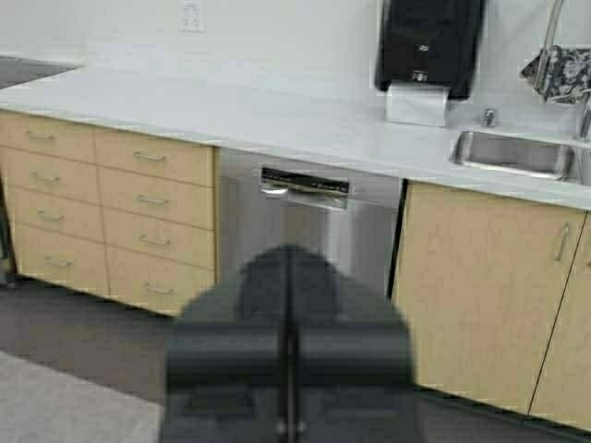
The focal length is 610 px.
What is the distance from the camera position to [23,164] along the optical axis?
6.805ft

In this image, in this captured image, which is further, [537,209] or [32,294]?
[32,294]

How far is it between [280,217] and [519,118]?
0.82m

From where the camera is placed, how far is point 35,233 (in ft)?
7.18

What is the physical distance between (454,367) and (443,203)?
50.3cm

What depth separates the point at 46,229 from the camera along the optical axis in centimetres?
215.9

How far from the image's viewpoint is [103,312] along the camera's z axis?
2238 millimetres

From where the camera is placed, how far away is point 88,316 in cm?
221.3

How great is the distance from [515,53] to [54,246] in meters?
1.67

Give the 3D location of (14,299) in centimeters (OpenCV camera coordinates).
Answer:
(-106.1, 22.4, 229.2)

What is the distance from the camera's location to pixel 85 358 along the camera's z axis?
201.1 cm

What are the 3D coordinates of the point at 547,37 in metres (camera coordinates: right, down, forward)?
(0.671, -0.546, 1.650)

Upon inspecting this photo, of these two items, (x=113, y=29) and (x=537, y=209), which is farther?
(x=113, y=29)

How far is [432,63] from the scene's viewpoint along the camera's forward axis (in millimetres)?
1779

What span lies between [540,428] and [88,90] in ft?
5.91

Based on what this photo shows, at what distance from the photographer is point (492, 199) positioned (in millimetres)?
1521

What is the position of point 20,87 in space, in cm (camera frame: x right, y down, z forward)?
(-94.9, -52.4, 209.8)

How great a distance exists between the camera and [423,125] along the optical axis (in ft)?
6.11

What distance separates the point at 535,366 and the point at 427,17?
1019 mm

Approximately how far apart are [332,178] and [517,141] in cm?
61.1
